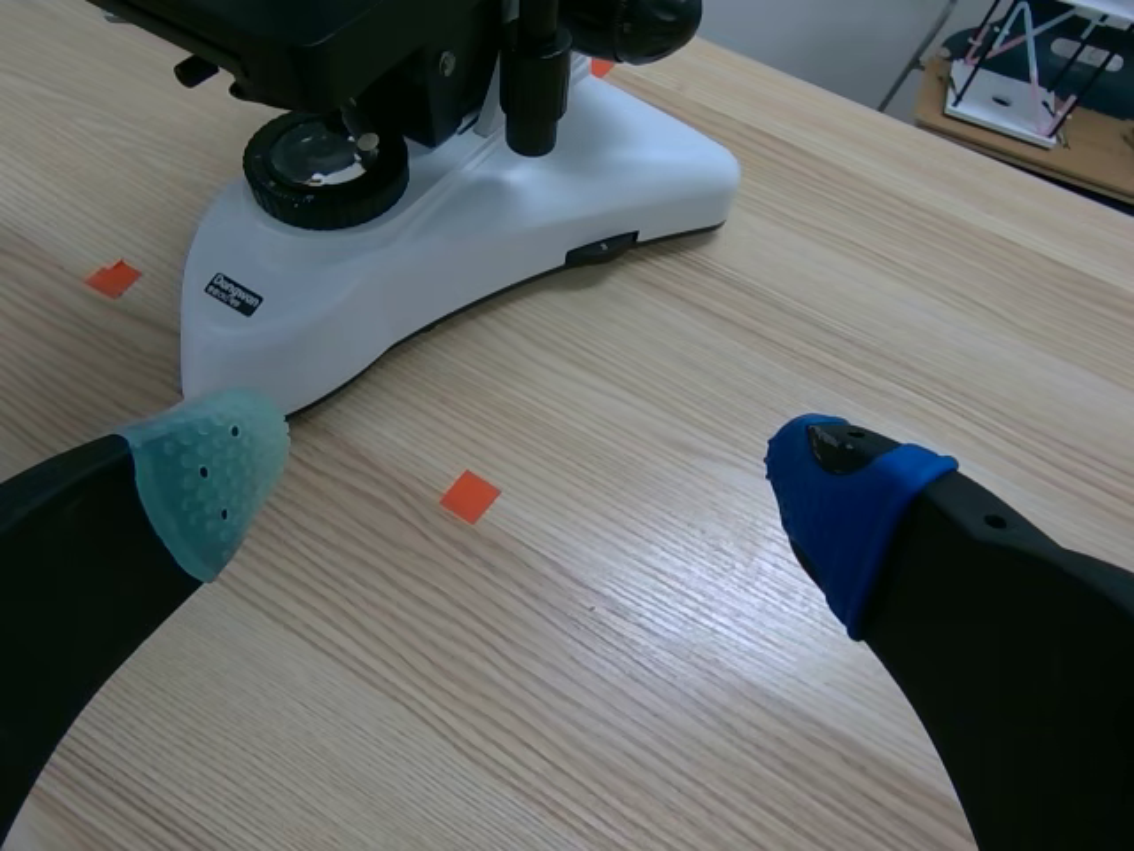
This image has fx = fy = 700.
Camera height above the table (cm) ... 28.3
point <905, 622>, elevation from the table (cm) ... 19.8
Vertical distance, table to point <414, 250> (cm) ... 6.3
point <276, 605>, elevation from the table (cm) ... 0.0
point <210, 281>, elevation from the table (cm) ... 5.7
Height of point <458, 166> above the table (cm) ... 7.1
